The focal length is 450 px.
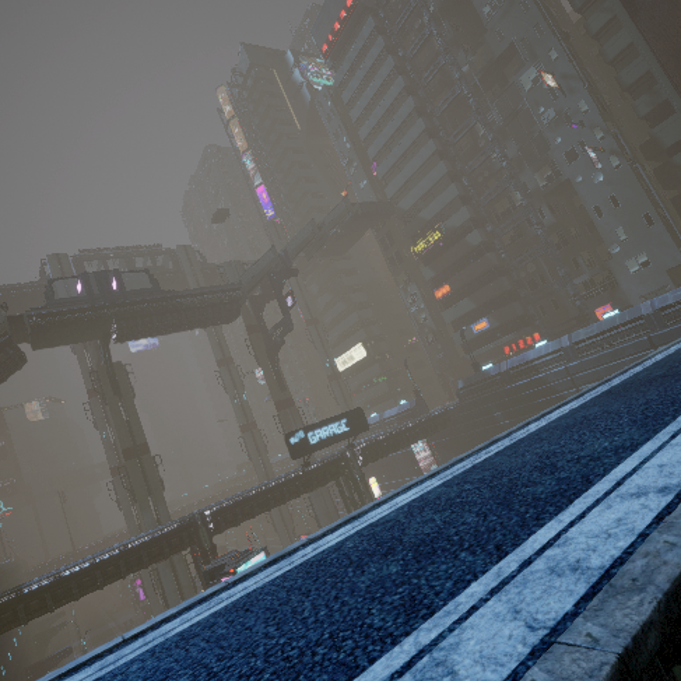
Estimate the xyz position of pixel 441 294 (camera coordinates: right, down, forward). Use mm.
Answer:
(12144, -5497, 55807)

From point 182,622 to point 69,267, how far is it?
57.3 meters

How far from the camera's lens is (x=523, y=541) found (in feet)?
10.6

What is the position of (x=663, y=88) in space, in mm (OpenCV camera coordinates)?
(25135, -19573, 37573)

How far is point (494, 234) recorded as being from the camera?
5050 cm

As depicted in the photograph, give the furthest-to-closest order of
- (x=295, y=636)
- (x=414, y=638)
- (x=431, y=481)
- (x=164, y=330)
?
(x=164, y=330)
(x=431, y=481)
(x=295, y=636)
(x=414, y=638)

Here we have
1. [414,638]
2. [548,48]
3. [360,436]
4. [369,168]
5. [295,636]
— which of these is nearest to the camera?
[414,638]

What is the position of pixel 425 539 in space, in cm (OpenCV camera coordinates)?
(79, 187, 418)

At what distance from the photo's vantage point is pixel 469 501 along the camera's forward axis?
195 inches

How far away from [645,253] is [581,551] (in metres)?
47.4

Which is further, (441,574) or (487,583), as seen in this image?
(441,574)

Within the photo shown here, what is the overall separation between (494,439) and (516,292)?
149 feet

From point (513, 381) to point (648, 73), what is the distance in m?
28.7

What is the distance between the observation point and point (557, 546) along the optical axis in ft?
9.71

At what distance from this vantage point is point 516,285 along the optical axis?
5044 cm

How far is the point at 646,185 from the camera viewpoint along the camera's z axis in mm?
42073

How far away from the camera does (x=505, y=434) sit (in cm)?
907

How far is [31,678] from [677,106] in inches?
2771

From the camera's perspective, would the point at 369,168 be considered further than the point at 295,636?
Yes

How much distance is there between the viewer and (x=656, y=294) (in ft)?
137

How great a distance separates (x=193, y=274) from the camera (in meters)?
60.8

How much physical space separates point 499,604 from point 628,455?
8.99 feet

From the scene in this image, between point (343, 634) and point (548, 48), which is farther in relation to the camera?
point (548, 48)
